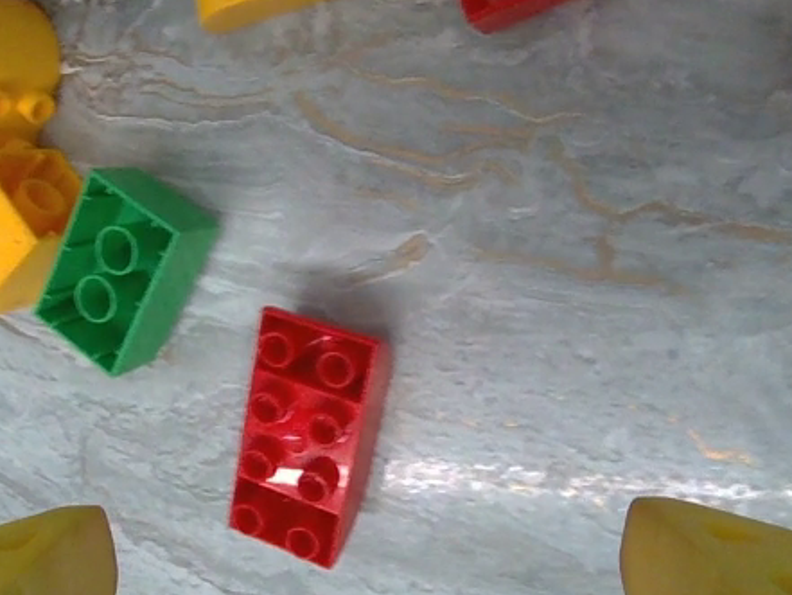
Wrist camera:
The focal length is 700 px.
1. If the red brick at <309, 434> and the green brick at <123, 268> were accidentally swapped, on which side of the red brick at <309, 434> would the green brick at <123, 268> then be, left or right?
right
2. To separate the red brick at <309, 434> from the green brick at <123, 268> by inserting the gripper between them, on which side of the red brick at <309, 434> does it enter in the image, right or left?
left
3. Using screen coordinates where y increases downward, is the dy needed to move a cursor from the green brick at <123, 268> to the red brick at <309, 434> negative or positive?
positive
